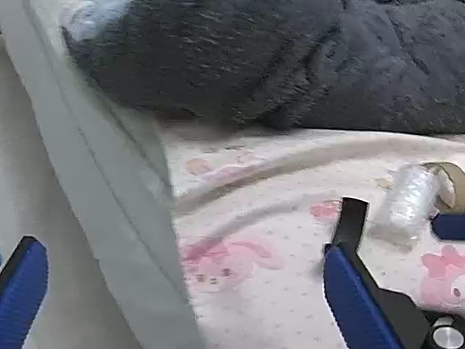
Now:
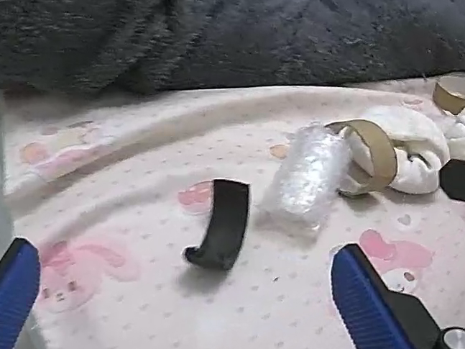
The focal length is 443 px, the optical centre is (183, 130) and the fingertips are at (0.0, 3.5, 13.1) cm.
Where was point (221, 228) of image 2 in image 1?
[343, 235]
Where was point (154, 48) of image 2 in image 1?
[296, 93]
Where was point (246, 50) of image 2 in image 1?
[361, 102]
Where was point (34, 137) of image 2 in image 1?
[196, 153]
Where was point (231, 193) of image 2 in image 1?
[354, 208]
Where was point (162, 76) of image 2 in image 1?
[297, 116]
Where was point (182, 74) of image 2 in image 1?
[312, 116]
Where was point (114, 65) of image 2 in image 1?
[264, 104]
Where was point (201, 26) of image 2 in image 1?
[330, 79]
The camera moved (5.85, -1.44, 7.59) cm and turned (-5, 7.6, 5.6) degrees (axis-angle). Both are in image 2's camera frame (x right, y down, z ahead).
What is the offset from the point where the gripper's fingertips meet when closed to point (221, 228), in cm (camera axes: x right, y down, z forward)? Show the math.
Same point in image 1: (343, 235)
Lens distortion: too large to triangulate
Estimated depth: about 23.1 cm
Right of the camera = (x - centre x) * depth / focal length = (221 - 183) * 23.1 / 443 = 2.0 cm
Down from the camera = (y - centre y) * depth / focal length = (228 - 130) * 23.1 / 443 = 5.1 cm
From the fingertips = (right, down, depth) - fingertips = (2.0, 5.1, 23.1) - (0.0, 3.5, 13.1) = (2.0, 1.6, 10.0) cm
If I closed now, would that point be between the fingertips? no
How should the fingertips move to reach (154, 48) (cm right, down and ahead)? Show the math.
Same point in image 1: (296, 93)
Lens distortion: small
With the camera's turn undone = (296, 93) rotated by (5, -7.6, -5.6) degrees = (230, 47)
Disparity in x = 230 - 154 = 76 px
Pixels from centre = 230 - 183 = 47 px
Depth = (focal length * move right - pixels from centre * move ahead) / disparity = (443 * 5.85 - 47 * 7.59) / 76 = (2591.55 - 356.73) / 76 = 2234.82 / 76 = 29.4 cm
Right of the camera = (x - centre x) * depth / focal length = (154 - 183) * 29.4 / 443 = -1.9 cm
Down from the camera = (y - centre y) * depth / focal length = (48 - 130) * 29.4 / 443 = -5.4 cm
From the fingertips = (right, down, depth) - fingertips = (-1.9, -5.4, 29.4) - (0.0, 3.5, 13.1) = (-1.9, -8.9, 16.3) cm
If I closed now, would that point be between the fingertips? no
